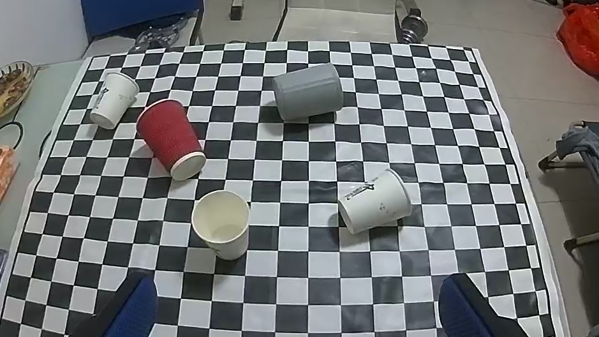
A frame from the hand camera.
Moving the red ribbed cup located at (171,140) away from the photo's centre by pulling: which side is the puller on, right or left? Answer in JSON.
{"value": "left"}

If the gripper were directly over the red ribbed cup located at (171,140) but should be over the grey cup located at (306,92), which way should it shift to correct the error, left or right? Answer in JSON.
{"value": "right"}

